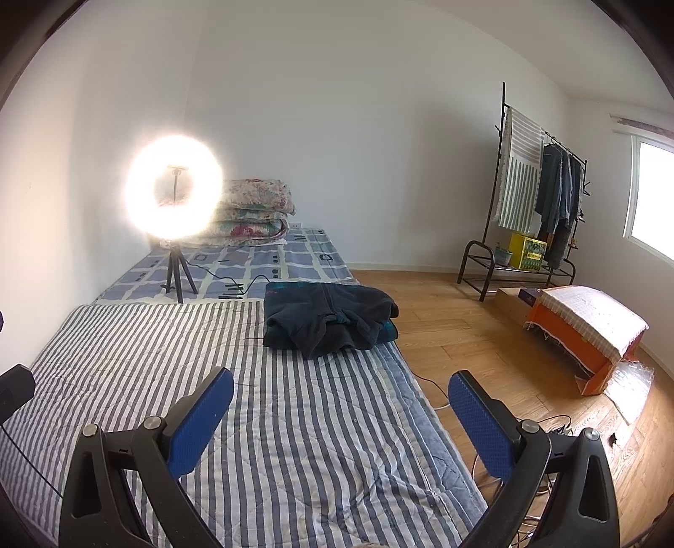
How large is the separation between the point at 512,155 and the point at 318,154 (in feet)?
4.70

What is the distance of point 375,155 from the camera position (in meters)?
1.63

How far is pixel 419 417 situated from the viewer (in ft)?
1.38

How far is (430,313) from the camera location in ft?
4.83

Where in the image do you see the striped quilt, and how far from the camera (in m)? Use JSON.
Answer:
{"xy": [169, 358], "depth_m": 0.477}

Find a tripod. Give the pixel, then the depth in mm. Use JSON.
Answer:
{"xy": [175, 190], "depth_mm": 603}

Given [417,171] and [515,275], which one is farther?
[515,275]

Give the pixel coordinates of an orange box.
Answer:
[572, 344]

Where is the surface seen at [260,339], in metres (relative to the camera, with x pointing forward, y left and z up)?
(0.595, 0.181, -0.108)

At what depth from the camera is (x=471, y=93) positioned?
1.45 metres

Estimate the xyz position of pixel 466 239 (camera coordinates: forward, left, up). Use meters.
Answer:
(2.052, -1.140, 0.479)

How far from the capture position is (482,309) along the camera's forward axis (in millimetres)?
1577

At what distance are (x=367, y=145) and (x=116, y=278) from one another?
1.69 m

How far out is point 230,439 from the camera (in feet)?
1.11

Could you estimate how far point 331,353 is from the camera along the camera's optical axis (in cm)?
56.5

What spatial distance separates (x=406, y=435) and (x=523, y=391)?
2.940 ft

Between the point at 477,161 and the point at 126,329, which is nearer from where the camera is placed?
the point at 126,329

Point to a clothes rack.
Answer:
(486, 261)

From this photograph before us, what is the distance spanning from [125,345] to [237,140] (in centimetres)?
148.0

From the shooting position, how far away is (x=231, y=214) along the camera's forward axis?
1.18 m

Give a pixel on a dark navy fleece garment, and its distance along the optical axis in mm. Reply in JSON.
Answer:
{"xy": [329, 316], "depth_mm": 579}
